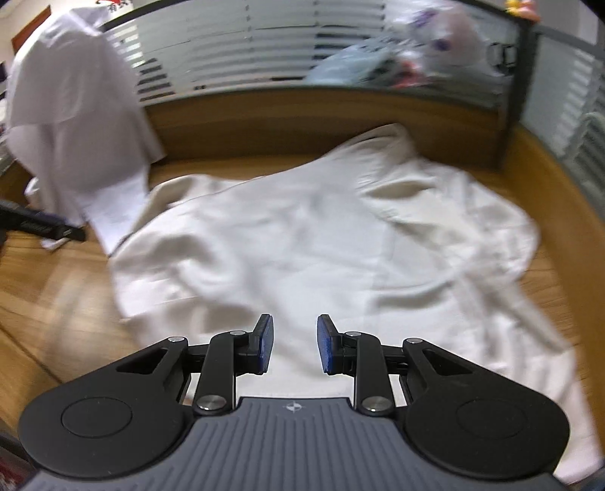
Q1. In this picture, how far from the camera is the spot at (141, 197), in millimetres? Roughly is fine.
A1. 433 millimeters

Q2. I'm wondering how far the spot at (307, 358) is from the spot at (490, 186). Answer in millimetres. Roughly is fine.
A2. 448 millimeters

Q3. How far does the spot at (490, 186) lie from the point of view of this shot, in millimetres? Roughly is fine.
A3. 419 millimeters

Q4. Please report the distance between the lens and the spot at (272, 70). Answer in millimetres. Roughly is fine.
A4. 391 millimeters

